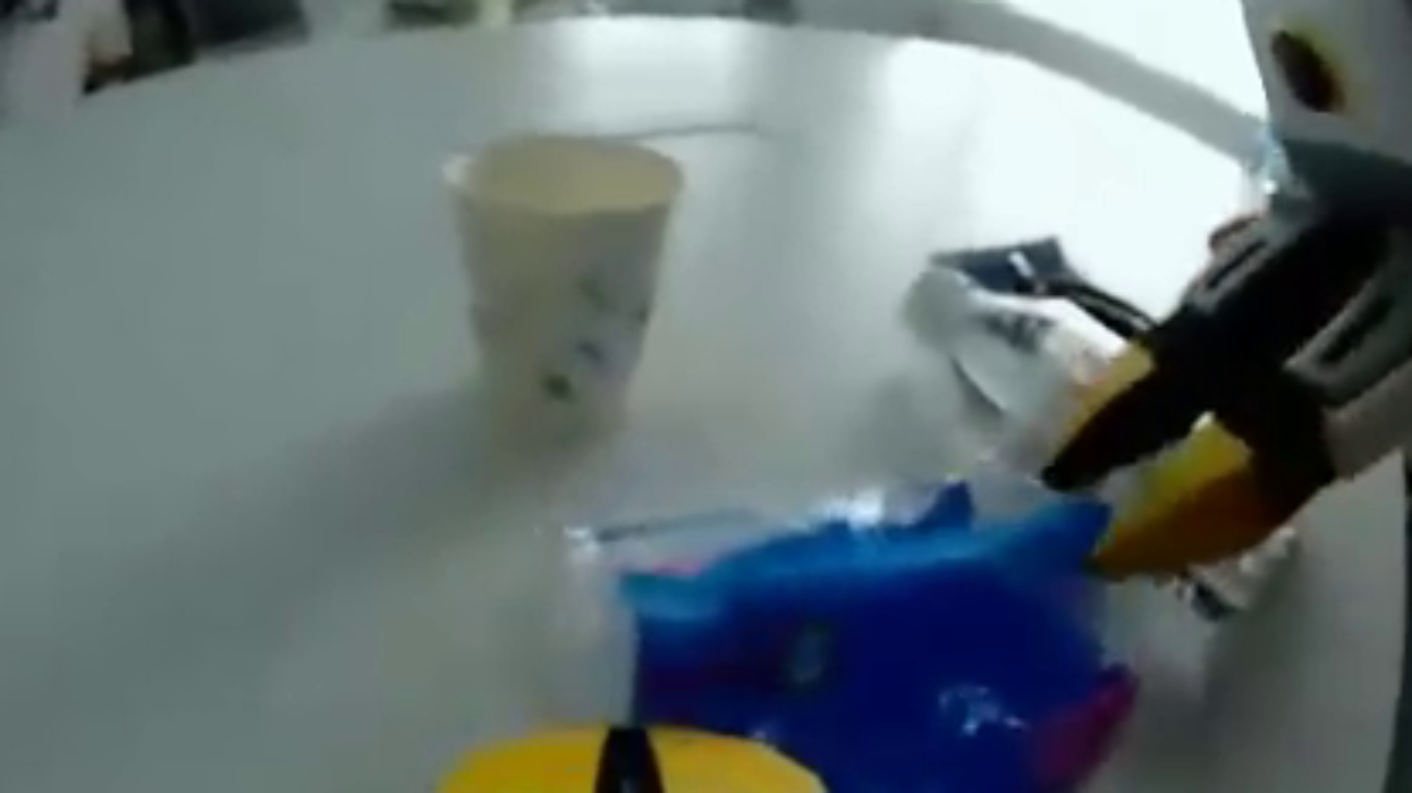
<question>Which sits closer to the camera, the white round table at (x=188, y=474) or the blue plastic packet at (x=903, y=665), in this frame?
A) the white round table B) the blue plastic packet</question>
<answer>B) the blue plastic packet</answer>
<question>how long is the paper cup at (x=566, y=273) actually, not in the image
A) 10.2cm B) 21.9cm C) 4.7cm</question>
<answer>A) 10.2cm</answer>
<question>I'm curious how wide the paper cup at (x=566, y=273) is.
A) 5.5cm B) 11.3cm C) 1.3cm D) 2.7cm</question>
<answer>A) 5.5cm</answer>
<question>Please tell me the depth of the paper cup at (x=566, y=273) as seen from the camera.
A) 19.4cm B) 3.0cm C) 5.6cm D) 10.4cm</question>
<answer>A) 19.4cm</answer>
<question>Measure the straight-line distance from the blue plastic packet at (x=903, y=665) to the white round table at (x=188, y=474).
A) 21.0cm B) 34.7cm</question>
<answer>A) 21.0cm</answer>
